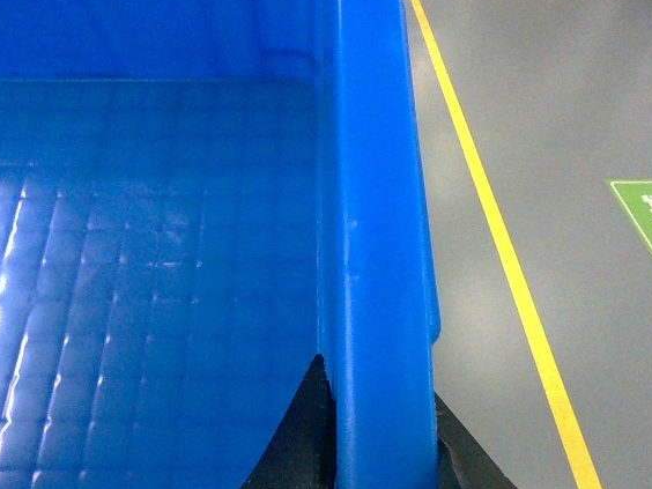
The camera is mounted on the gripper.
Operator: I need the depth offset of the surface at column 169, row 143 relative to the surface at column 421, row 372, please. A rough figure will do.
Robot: Around 208 mm.
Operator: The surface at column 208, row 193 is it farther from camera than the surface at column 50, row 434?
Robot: Yes.
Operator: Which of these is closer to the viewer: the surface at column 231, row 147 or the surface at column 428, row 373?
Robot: The surface at column 428, row 373.
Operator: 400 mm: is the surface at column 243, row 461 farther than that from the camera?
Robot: No.
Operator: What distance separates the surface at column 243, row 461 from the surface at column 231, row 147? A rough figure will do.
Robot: Around 176 mm.
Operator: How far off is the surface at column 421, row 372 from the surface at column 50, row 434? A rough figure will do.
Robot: Around 218 mm.
